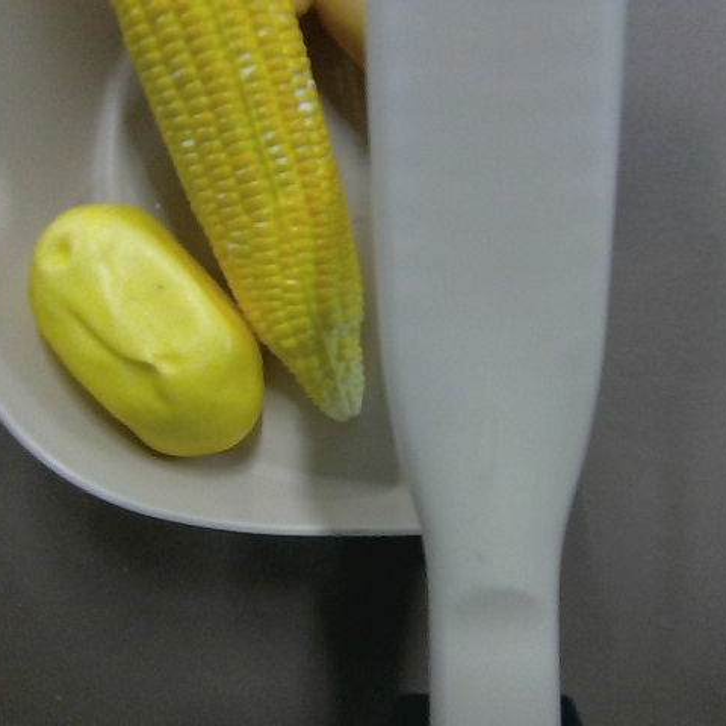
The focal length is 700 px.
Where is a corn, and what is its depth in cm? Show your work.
Location: (220, 64)
Opposite edges: (198, 220), (337, 173)
Apparent span = √((337 - 198)² + (220 - 173)²) = 147 px
Physical span ≈ 4.5 cm
Distance = focal length · physical span / apparent span = 700 · 4.5 / 147 = 21.4 cm
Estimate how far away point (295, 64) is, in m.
0.207
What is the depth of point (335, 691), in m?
0.278
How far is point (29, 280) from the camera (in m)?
0.219
